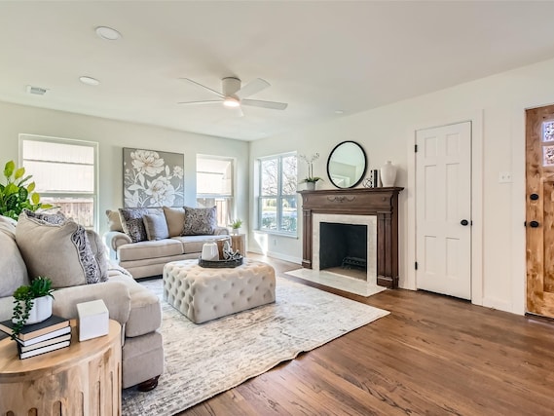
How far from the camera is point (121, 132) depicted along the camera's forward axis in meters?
5.17

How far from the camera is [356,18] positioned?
2.15 m

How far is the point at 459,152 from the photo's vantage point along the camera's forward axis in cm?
335

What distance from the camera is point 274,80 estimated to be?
10.8 ft

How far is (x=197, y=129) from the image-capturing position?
566 centimetres

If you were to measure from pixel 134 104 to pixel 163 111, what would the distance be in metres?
0.42

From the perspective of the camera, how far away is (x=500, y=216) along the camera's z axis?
3.03 metres

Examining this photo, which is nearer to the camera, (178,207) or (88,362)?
(88,362)

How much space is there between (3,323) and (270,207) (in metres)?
5.20

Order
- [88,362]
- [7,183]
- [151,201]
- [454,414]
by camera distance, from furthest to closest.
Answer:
1. [151,201]
2. [7,183]
3. [454,414]
4. [88,362]

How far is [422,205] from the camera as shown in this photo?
3.71m

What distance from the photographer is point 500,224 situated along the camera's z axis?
120 inches

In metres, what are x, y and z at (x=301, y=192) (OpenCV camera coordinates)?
(0.44, -0.28, 5.13)

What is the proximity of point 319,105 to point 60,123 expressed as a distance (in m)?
4.02

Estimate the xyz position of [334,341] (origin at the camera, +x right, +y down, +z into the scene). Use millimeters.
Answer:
(482, 1113, 2399)

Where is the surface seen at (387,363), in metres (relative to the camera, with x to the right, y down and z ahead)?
(0.79, 1.12, 2.05)

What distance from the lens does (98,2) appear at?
6.75ft

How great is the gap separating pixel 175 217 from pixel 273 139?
2.52m

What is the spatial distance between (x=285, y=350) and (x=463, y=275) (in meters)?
2.41

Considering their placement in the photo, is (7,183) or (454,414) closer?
(454,414)

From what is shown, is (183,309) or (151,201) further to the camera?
(151,201)

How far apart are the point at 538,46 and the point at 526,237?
178 cm

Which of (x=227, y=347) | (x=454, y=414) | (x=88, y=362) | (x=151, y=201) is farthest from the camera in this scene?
(x=151, y=201)
